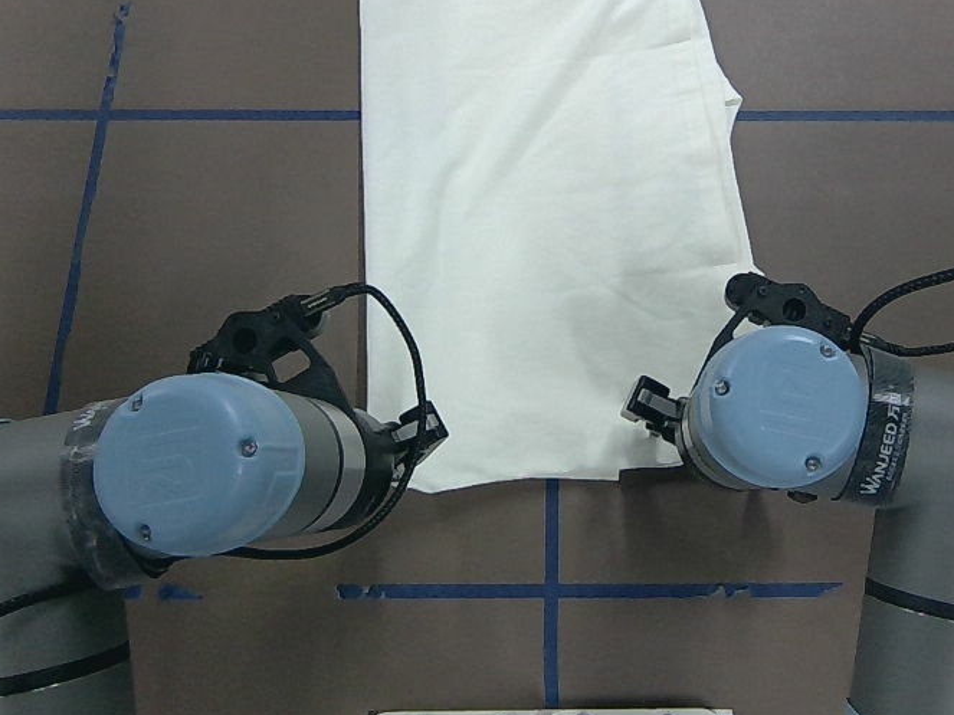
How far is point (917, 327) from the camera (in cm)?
83.2
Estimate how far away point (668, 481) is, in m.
0.789
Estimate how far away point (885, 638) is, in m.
0.488
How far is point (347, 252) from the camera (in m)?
0.853
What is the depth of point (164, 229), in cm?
85.8
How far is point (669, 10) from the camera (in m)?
0.925
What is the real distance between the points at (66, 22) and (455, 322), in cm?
47.4
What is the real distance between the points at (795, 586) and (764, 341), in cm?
36.2
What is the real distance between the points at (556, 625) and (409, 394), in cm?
21.0
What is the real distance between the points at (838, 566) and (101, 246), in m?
0.653
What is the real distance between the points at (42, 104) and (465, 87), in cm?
37.8
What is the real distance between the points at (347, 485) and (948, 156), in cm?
61.2
